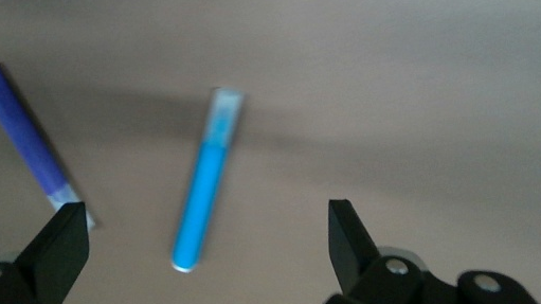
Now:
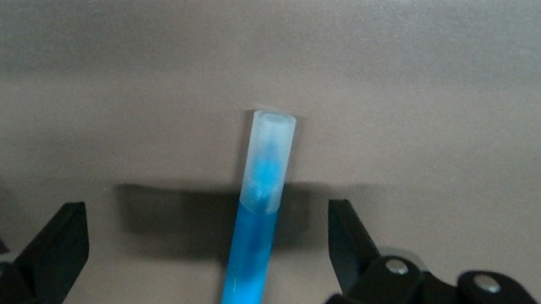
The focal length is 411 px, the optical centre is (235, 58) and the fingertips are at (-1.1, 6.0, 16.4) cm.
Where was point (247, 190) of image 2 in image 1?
[208, 134]
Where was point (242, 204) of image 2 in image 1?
[204, 142]
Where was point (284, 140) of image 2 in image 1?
[233, 107]
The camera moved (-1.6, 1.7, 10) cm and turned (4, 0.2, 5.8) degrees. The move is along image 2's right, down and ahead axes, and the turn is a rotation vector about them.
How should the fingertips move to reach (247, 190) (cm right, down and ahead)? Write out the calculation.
In image 1: (208, 134)
Lens distortion: small
Corrected for the turn = (208, 134) rotated by (-4, -0.2, -5.8) degrees = (216, 167)
Parallax in x = 216 − 247 = -31 px
Pixels from centre = 216 − 235 = -19 px
Depth = (focal length × move right − pixels from centre × move ahead) / parallax = (411 × (-1.6) − (-19) × 10) / (-31) = (-657.6 − (-190)) / (-31) = -467.6 / (-31) = 15.1 cm
Right of the camera = (x − centre x) × depth / focal length = (247 − 235) × 15.1 / 411 = 0.4 cm
Down from the camera = (y − centre y) × depth / focal length = (190 − 58) × 15.1 / 411 = 4.8 cm
Offset = (right, down, depth) − fingertips = (0.4, 4.8, 15.1) − (-1.1, 6.0, 16.4) = (1.5, -1.2, -1.3) cm
Between the fingers? maybe
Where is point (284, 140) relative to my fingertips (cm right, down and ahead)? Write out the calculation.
In image 1: (233, 107)
Lens distortion: small
Corrected for the turn = (233, 107) rotated by (-4, -0.2, -5.8) degrees = (238, 136)
Parallax in x = 238 − 284 = -46 px
Pixels from centre = 238 − 235 = 3 px
Depth = (focal length × move right − pixels from centre × move ahead) / parallax = (411 × (-1.6) − 3 × 10) / (-46) = (-657.6 − 30) / (-46) = -687.6 / (-46) = 14.9 cm
Right of the camera = (x − centre x) × depth / focal length = (284 − 235) × 14.9 / 411 = 1.8 cm
Down from the camera = (y − centre y) × depth / focal length = (140 − 58) × 14.9 / 411 = 3.0 cm
Offset = (right, down, depth) − fingertips = (1.8, 3.0, 14.9) − (-1.1, 6.0, 16.4) = (2.9, -3.0, -1.5) cm
Between the fingers? no
